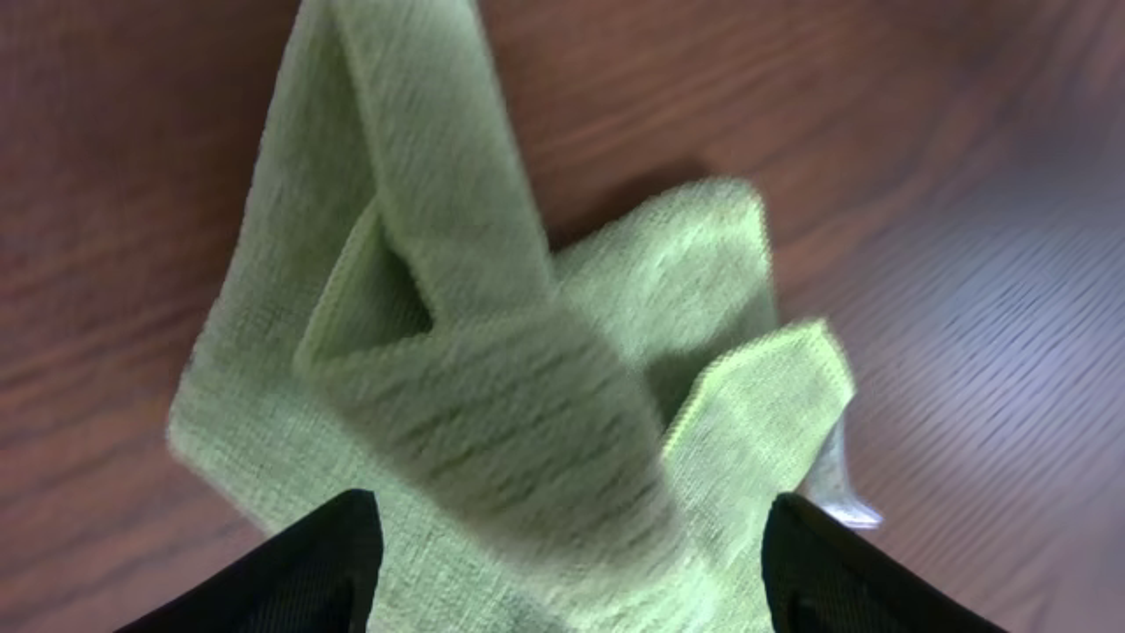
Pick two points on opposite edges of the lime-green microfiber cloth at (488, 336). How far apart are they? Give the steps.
Actual span: about 17.8 cm
Endpoints: (235, 256), (821, 443)
Apparent span = sqrt((821 - 235)^2 + (443 - 256)^2) = 615 px
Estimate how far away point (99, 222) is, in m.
0.144
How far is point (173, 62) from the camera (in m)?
0.152
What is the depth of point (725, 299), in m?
0.185
